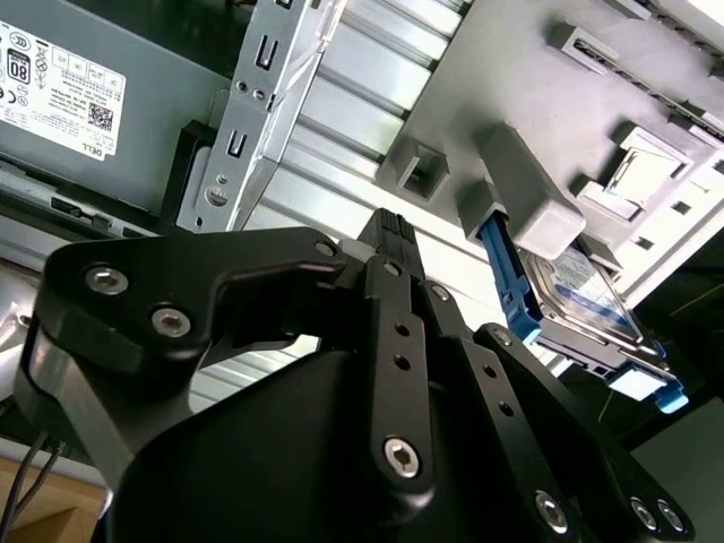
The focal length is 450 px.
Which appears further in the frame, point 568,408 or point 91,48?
point 91,48

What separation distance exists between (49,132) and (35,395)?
0.543ft

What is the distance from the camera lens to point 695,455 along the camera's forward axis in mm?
1547

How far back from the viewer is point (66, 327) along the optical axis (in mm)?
69

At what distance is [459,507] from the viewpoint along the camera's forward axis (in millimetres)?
69

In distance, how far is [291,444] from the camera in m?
0.067

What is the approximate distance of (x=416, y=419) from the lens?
7.3 cm

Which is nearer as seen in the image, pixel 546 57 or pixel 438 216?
pixel 546 57

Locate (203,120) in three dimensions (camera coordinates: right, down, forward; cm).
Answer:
(-6.7, -6.4, 19.0)

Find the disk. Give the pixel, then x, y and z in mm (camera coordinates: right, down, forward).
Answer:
[583, 300], at (141, 19, 281)

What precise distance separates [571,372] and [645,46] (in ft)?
4.857

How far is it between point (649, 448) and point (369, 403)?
6.898 ft

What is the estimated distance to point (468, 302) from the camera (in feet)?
1.436

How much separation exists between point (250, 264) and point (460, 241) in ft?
1.070

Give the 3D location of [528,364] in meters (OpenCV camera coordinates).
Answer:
(0.042, 0.024, 0.111)

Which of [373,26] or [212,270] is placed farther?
[373,26]

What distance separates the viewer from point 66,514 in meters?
0.926

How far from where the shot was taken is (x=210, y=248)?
9.4 centimetres
